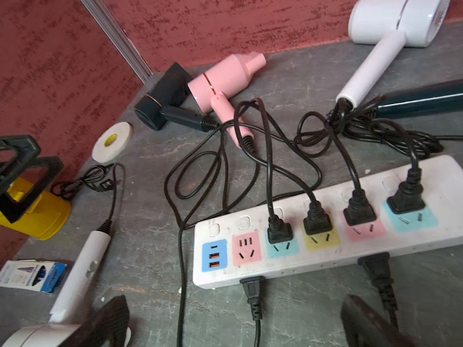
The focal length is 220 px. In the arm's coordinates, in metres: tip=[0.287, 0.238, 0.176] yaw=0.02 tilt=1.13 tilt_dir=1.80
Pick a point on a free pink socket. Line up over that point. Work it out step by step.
Free pink socket: pixel (246, 242)
Spot straight below the gripper: (300, 335)
Offset right in the picture ~ -0.044 m
Offset up in the picture ~ 0.086 m
Picture right, in the arm's axes = (cos(yaw), sin(yaw)) = (cos(0.02), sin(0.02)) = (1.000, 0.020)
Picture up, in the arm's axes = (-sin(yaw), cos(yaw)) = (-0.020, 1.000)
Move = offset right * picture right + offset up * picture up = -0.044 * (1.000, 0.020) + 0.086 * (-0.020, 1.000) = (-0.046, 0.085) m
Target = tip + move = (0.287, 0.238) + (-0.046, 0.085) = (0.241, 0.323) m
Length of the move = sqrt((-0.046)**2 + 0.085**2) = 0.097 m
Lined up already (within 0.02 m)? 0.097 >= 0.02, so no
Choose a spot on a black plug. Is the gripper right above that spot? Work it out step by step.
Black plug: pixel (318, 224)
Spot straight below the gripper: (300, 335)
Offset right in the picture ~ 0.041 m
Offset up in the picture ~ 0.086 m
Picture right, in the arm's axes = (cos(yaw), sin(yaw)) = (cos(0.02), sin(0.02)) = (1.000, 0.020)
Picture up, in the arm's axes = (-sin(yaw), cos(yaw)) = (-0.020, 1.000)
Move = offset right * picture right + offset up * picture up = 0.041 * (1.000, 0.020) + 0.086 * (-0.020, 1.000) = (0.039, 0.087) m
Target = tip + move = (0.287, 0.238) + (0.039, 0.087) = (0.326, 0.325) m
Length of the move = sqrt(0.039**2 + 0.087**2) = 0.095 m
Lined up (within 0.02 m)? 0.095 >= 0.02, so no
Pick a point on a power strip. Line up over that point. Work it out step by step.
Power strip: pixel (459, 217)
Spot straight below the gripper: (300, 335)
Offset right in the picture ~ 0.157 m
Offset up in the picture ~ 0.078 m
Picture right, in the arm's axes = (cos(yaw), sin(yaw)) = (cos(0.02), sin(0.02)) = (1.000, 0.020)
Picture up, in the arm's axes = (-sin(yaw), cos(yaw)) = (-0.020, 1.000)
Move = offset right * picture right + offset up * picture up = 0.157 * (1.000, 0.020) + 0.078 * (-0.020, 1.000) = (0.155, 0.081) m
Target = tip + move = (0.287, 0.238) + (0.155, 0.081) = (0.442, 0.319) m
Length of the move = sqrt(0.155**2 + 0.081**2) = 0.175 m
Lined up already (within 0.02 m)? 0.175 >= 0.02, so no
